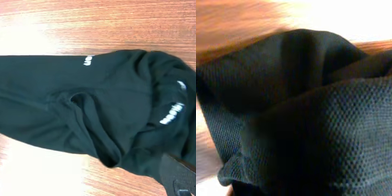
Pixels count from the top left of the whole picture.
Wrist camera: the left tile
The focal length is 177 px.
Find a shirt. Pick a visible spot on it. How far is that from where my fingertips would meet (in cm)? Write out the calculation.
Where the fingertips would meet: pixel (78, 162), depth ≈ 9.5 cm
Shirt: pixel (70, 109), depth ≈ 32.1 cm
Ahead = object depth − fingertip depth = 32.1 − 9.5 = 22.6 cm
Right of the fingertips ≈ -1.6 cm
Down from the fingertips ≈ -1.3 cm
Straight-line distance = √(ahead² + right² + down²) = √(22.6² + (-1.6)² + (-1.3)²) = 22.7 cm
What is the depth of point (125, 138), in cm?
27.9
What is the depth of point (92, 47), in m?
0.33
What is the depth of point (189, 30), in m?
0.28
